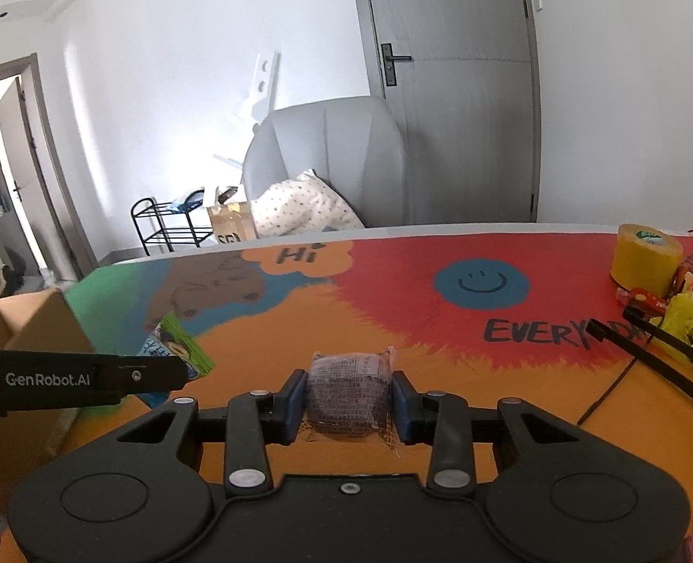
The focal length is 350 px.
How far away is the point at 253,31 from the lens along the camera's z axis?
147.5 cm

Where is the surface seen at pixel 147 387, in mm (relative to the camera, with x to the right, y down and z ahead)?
(-84, 44, 125)

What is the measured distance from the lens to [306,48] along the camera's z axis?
150.6 cm

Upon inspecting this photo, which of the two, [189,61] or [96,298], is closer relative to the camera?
[96,298]

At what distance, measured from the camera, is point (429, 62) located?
144.9 cm

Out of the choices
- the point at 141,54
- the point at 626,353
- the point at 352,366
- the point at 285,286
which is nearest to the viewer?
the point at 352,366

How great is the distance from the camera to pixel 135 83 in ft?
5.596

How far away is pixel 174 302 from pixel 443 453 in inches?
15.23

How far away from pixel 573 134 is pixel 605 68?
40.7 cm

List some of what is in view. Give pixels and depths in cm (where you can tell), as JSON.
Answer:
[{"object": "yellow tape roll", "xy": [646, 259], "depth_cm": 23.8}, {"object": "clear-wrapped purple-brown snack", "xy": [350, 395]}]

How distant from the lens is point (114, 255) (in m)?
2.480

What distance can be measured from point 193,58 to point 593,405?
2.245 meters

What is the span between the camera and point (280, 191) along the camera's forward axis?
88.8 cm

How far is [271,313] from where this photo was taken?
330 millimetres

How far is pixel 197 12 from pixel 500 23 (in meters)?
1.636

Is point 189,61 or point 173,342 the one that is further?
point 189,61

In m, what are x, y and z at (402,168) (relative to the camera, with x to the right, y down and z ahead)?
(0.139, -0.284, 0.835)

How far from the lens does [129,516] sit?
38 millimetres
